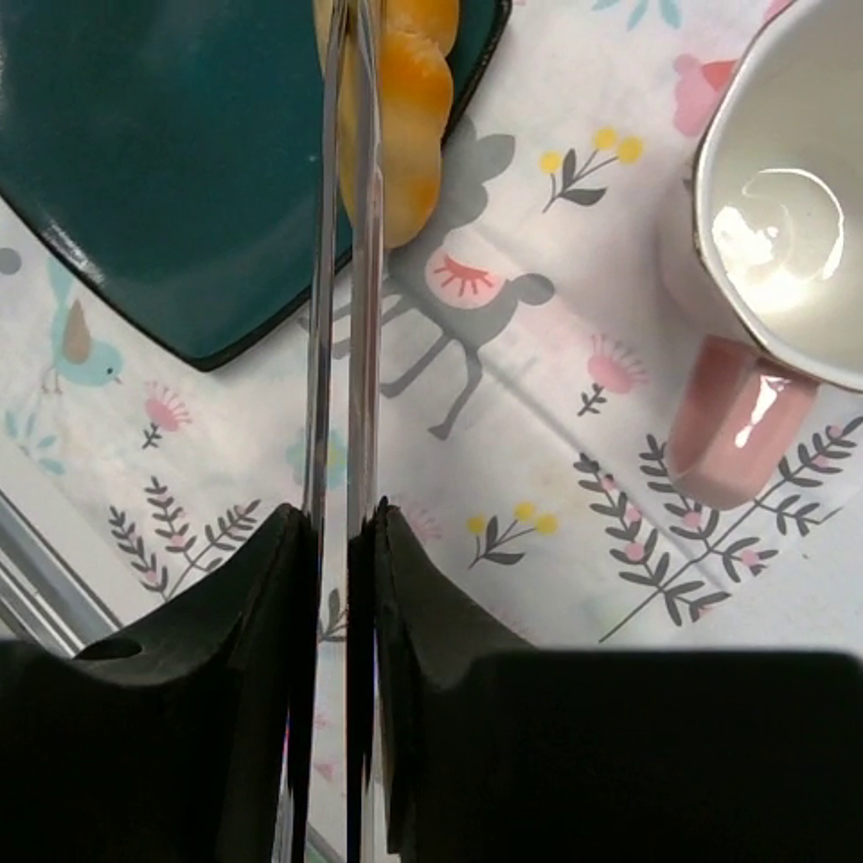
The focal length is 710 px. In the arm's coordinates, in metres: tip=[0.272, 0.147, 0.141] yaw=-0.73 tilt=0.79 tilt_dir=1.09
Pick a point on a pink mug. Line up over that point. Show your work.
Pink mug: pixel (802, 250)
Where the gripper would land: (431, 444)
Offset right in the image ≈ 0.121 m
Offset up in the image ≈ 0.069 m
Image right, in the arm's axes = (cos(yaw), sin(yaw)) = (cos(-0.73), sin(-0.73)) = (0.745, -0.667)
Image up, in the arm's axes = (-sin(yaw), cos(yaw)) = (0.667, 0.745)
Move = offset right × image right + offset up × image up = 0.121 × (0.745, -0.667) + 0.069 × (0.667, 0.745) = (0.136, -0.029) m
New position = tip + move = (0.272, 0.147) + (0.136, -0.029) = (0.408, 0.118) m
Distance to move = √(0.136² + (-0.029)²) = 0.139 m
Already lined up (within 0.02 m)? 0.139 ≥ 0.02, so no
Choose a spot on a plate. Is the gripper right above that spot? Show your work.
Plate: pixel (146, 130)
Where the gripper would land: (431, 444)
Offset right in the image ≈ -0.109 m
Offset up in the image ≈ 0.119 m
Image right, in the arm's axes = (cos(yaw), sin(yaw)) = (cos(-0.73), sin(-0.73)) = (0.745, -0.667)
Image up, in the arm's axes = (-sin(yaw), cos(yaw)) = (0.667, 0.745)
Move = offset right × image right + offset up × image up = -0.109 × (0.745, -0.667) + 0.119 × (0.667, 0.745) = (-0.002, 0.161) m
New position = tip + move = (0.272, 0.147) + (-0.002, 0.161) = (0.270, 0.308) m
Distance to move = √((-0.002)² + 0.161²) = 0.161 m
Lined up (within 0.02 m)? 0.161 ≥ 0.02, so no
